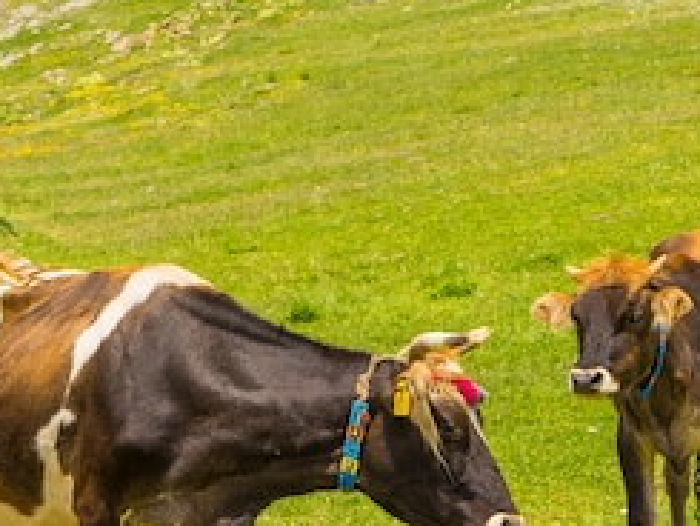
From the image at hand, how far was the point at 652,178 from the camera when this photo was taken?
125ft

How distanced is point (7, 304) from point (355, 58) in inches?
1931

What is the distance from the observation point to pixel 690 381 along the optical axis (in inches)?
553

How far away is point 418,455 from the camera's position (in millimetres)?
10807

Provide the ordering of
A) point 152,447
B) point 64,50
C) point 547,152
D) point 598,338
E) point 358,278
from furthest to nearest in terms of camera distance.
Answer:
point 64,50, point 547,152, point 358,278, point 598,338, point 152,447

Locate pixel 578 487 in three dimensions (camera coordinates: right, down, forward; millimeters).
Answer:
(2702, 2671, 19422)

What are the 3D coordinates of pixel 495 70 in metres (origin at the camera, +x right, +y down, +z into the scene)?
(4.95, -6.60, 55.48)

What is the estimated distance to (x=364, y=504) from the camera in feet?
62.6

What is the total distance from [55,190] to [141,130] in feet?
28.4

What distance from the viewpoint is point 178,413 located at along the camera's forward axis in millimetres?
10887

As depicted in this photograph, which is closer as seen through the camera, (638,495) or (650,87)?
(638,495)

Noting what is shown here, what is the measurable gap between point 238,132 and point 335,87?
605 centimetres

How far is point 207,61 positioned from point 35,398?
182 ft

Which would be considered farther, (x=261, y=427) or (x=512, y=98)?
(x=512, y=98)

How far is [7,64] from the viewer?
74.1 meters

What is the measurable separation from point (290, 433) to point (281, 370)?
474 millimetres

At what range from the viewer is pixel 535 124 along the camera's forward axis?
47.2m

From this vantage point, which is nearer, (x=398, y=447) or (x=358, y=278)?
(x=398, y=447)

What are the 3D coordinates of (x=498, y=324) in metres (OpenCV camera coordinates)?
(2.51, 1.05, 27.61)

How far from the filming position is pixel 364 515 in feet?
60.6

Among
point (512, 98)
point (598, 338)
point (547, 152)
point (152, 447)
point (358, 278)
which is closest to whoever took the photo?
point (152, 447)

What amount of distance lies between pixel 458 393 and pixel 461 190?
1161 inches

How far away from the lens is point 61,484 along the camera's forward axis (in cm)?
1120
